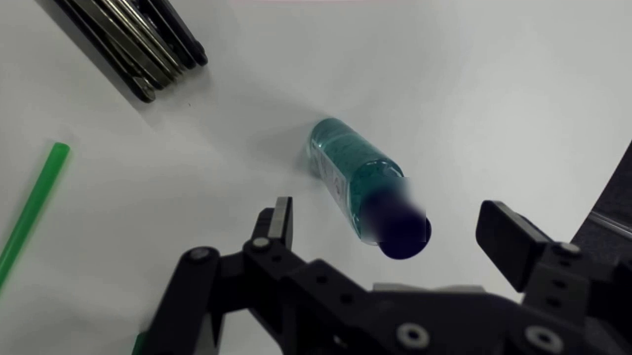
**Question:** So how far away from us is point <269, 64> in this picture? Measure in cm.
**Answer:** 21.2 cm.

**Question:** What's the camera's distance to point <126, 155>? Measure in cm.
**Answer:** 21.6 cm.

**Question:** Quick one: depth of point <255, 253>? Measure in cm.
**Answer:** 11.1 cm.

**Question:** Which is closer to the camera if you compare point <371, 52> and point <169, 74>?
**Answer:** Point <169, 74>.

